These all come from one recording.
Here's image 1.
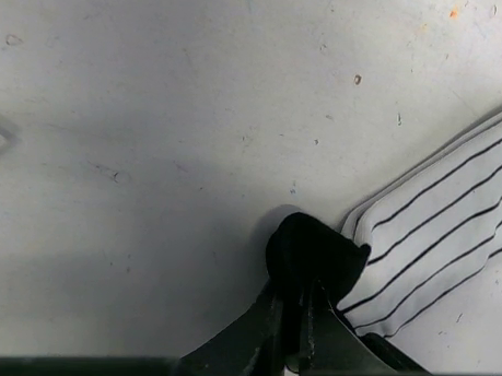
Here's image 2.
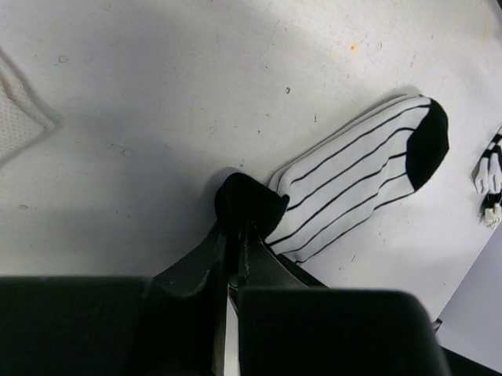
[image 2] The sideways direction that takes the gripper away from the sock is left.
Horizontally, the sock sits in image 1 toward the right.
